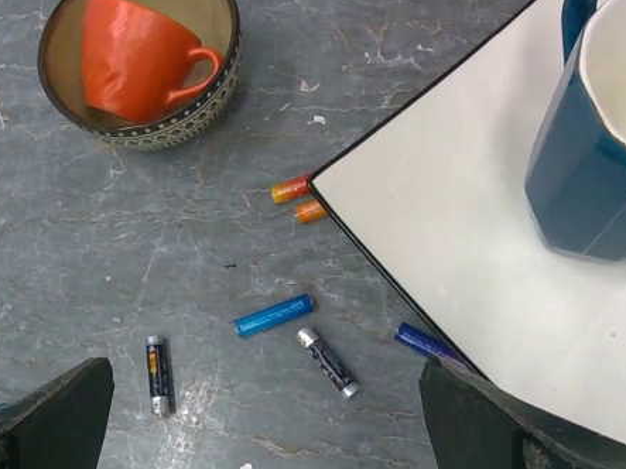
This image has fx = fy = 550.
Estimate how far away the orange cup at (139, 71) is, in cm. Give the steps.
Physical size ≈ 5.7 cm
Endpoints: (121, 116), (163, 13)
Size in pixels = √((163 − 121)² + (116 − 13)²) = 111 px
Distance from the camera = focal length × physical size ÷ size in pixels = 550 × 5.7 ÷ 111 = 28.2 cm
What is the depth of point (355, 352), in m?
0.289
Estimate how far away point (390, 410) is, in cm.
27.8
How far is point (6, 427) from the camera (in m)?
0.097
